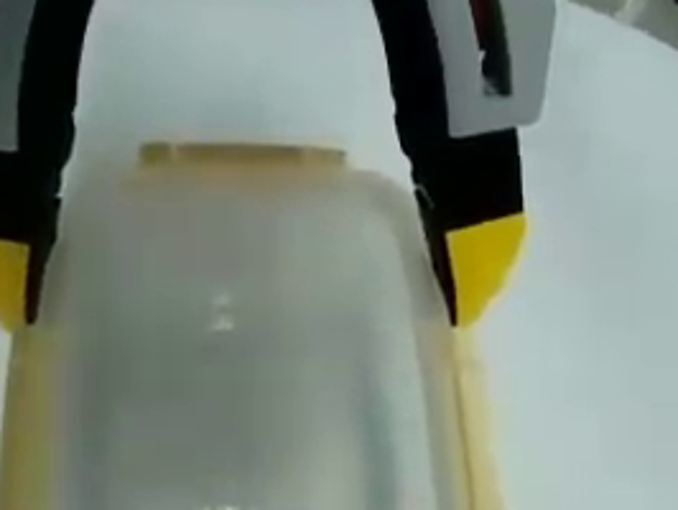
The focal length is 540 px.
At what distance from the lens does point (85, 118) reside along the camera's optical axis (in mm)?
254

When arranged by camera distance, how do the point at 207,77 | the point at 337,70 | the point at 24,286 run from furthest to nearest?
the point at 337,70 > the point at 207,77 > the point at 24,286

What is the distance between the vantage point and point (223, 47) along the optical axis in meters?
0.308

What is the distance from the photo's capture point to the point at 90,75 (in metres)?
0.275

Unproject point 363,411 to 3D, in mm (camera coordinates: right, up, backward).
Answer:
(8, -50, -170)

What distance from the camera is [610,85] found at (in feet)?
1.352

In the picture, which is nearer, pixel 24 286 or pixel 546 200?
pixel 24 286

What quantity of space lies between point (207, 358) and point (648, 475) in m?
0.211

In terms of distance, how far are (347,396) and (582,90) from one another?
0.341 m

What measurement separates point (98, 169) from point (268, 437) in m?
0.155

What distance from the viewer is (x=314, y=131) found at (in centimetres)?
27.8

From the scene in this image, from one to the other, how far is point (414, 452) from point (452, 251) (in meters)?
0.076

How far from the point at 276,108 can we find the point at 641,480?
26.0 cm

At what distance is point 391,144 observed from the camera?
0.939ft

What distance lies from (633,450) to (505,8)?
216 mm

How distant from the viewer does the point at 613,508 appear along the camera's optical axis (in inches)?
7.91

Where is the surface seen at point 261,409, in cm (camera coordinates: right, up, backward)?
(-2.4, -4.8, -16.3)

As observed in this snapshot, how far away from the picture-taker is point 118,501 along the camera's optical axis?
136 millimetres

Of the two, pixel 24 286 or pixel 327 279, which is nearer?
pixel 24 286

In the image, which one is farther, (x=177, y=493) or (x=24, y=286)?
(x=177, y=493)

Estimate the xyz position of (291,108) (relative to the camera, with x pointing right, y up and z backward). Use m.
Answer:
(-0.023, 0.080, -0.286)

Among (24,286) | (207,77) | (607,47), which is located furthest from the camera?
(607,47)

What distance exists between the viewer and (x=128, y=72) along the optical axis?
28.0cm
